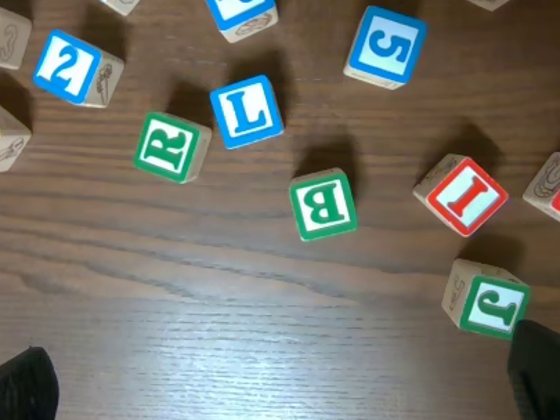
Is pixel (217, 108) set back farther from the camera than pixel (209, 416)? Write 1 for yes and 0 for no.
0
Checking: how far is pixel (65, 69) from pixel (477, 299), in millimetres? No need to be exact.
240 millimeters
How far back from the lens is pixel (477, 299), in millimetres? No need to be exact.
232 millimeters
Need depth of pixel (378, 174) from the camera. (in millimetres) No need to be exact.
254 millimeters
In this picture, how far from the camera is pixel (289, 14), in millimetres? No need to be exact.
242 millimeters
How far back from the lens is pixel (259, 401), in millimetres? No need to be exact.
282 millimeters
